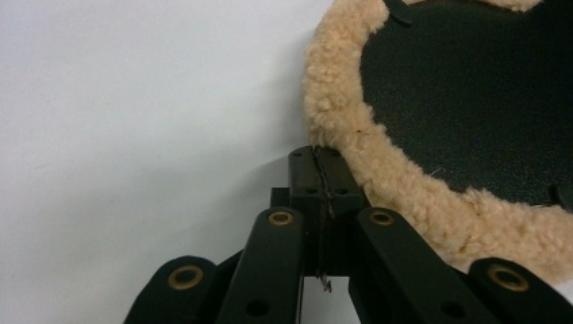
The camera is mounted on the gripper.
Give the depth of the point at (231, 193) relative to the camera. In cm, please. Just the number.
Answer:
11.5
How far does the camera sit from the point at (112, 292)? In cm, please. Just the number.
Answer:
9.9
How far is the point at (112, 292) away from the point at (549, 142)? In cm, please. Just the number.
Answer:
17.7
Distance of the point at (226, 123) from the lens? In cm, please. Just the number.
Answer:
12.8
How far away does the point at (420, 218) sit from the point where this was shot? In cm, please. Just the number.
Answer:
9.5
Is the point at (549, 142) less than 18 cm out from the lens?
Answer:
Yes
